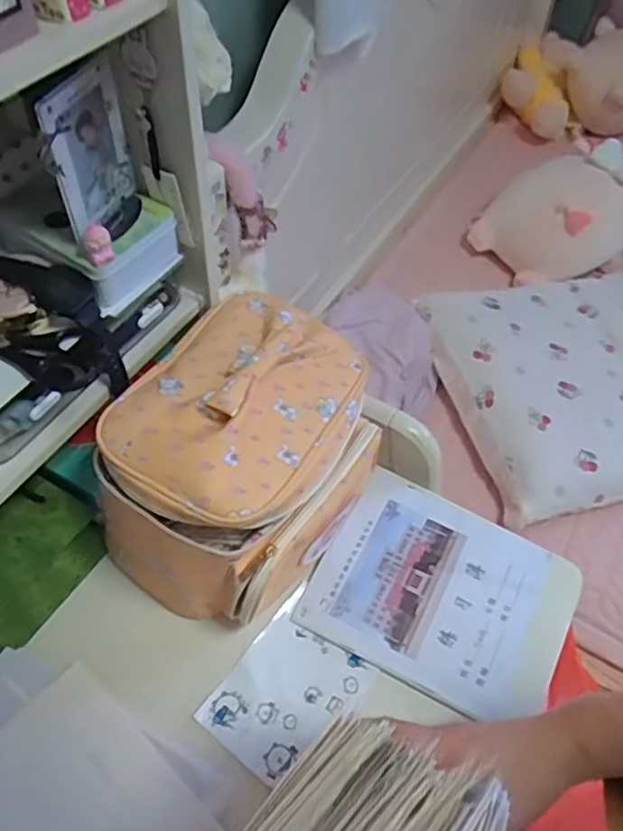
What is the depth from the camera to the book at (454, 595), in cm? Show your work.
Opposite edges: (328, 546), (557, 661)
Actual size parallel to the image plane ≈ 23.7 cm
Size in the image = √((557 - 328)² + (661 - 546)²) = 256 px
Focal length ≈ 640 px
Distance = focal length · actual size / size in the image = 640 · 23.7 / 256 = 59.2 cm
